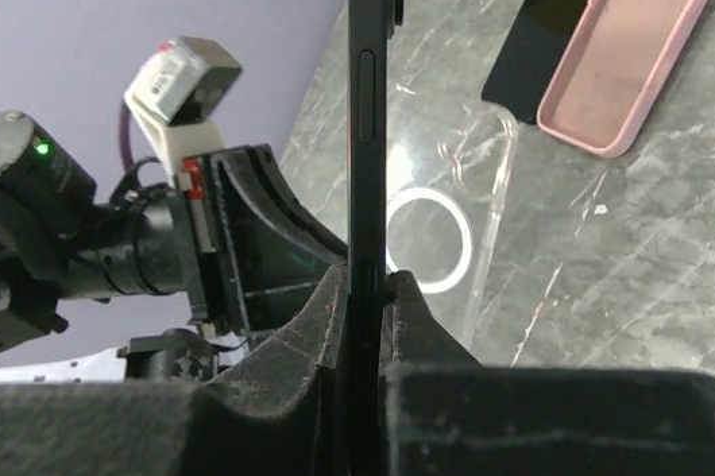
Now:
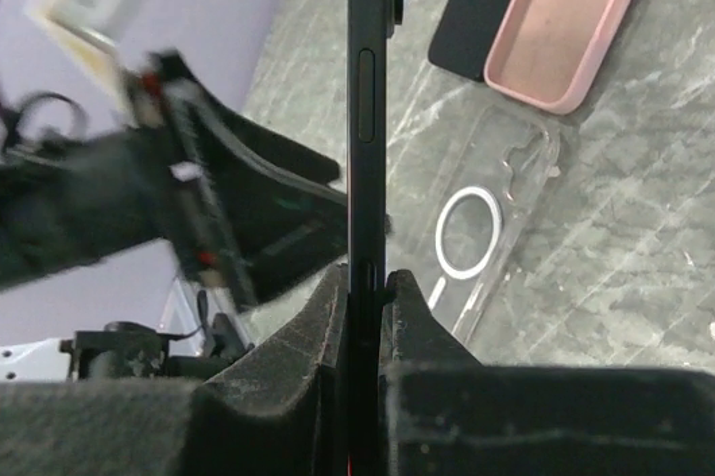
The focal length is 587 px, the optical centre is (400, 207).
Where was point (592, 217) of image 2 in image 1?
[637, 252]
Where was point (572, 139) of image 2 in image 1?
[619, 181]
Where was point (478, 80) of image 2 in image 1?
[530, 122]
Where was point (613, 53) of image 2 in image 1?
[658, 106]
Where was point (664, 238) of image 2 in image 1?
[703, 272]
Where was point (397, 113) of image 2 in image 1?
[448, 148]
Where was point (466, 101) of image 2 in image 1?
[517, 141]
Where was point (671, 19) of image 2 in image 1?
[712, 79]
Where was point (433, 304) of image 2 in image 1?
[482, 325]
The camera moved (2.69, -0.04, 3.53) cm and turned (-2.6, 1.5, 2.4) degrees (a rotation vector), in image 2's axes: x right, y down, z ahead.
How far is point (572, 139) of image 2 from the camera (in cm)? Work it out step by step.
Match in image 1: (619, 181)
Lens distortion: small
Without the rotation = (619, 181) rotated by (2.6, -1.5, -2.4) degrees = (601, 146)
Disparity in x = 601 - 572 = 29 px
Pixels from centre = 601 - 400 = 201 px
Depth = (focal length * move right - pixels from centre * move ahead) / disparity = (587 * 2.69 - 201 * 3.53) / 29 = (1579.03 - 709.53) / 29 = 869.5 / 29 = 30.0 cm
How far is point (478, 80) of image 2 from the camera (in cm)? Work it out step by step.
Match in image 1: (530, 122)
Lens distortion: small
Without the rotation = (530, 122) rotated by (2.6, -1.5, -2.4) degrees = (511, 90)
Disparity in x = 511 - 478 = 33 px
Pixels from centre = 511 - 400 = 111 px
Depth = (focal length * move right - pixels from centre * move ahead) / disparity = (587 * 2.69 - 111 * 3.53) / 33 = (1579.03 - 391.83) / 33 = 1187.2 / 33 = 36.0 cm
